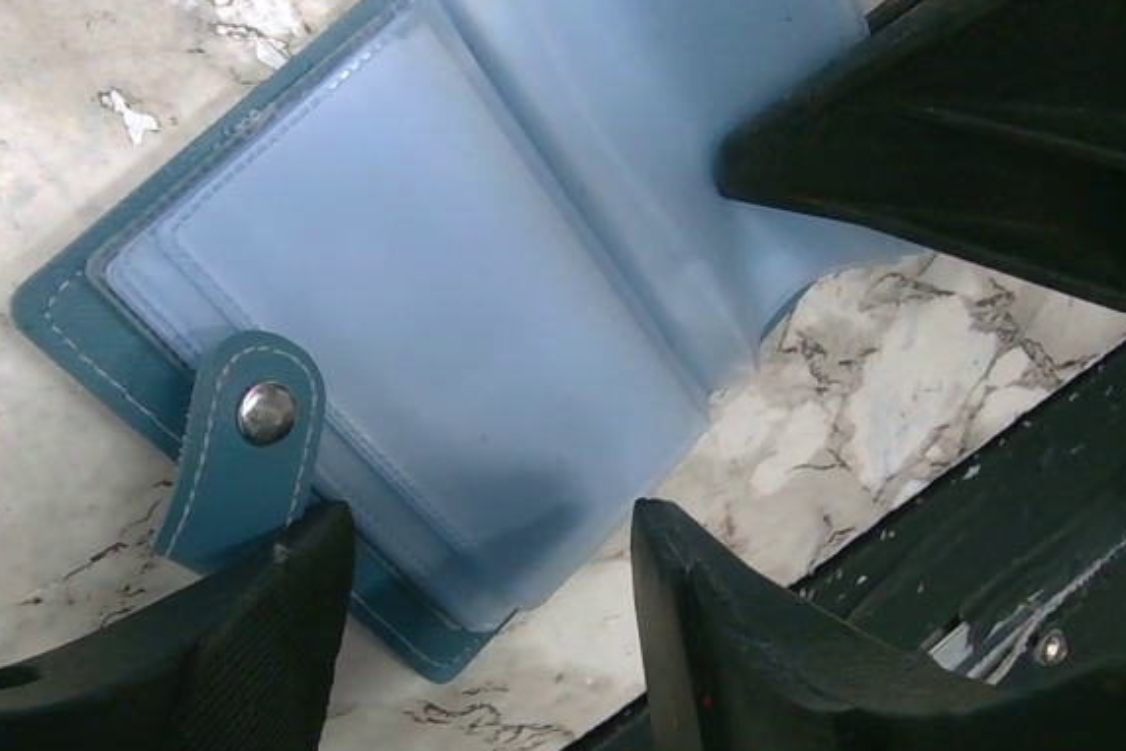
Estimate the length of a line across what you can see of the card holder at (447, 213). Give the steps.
True size ≈ 10.0 cm
Edges: (333, 32), (705, 414)
Size in the image = √((705 − 333)² + (414 − 32)²) = 533 px
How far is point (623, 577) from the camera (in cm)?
18.9
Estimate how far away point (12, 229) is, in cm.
12.3
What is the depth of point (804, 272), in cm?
18.5
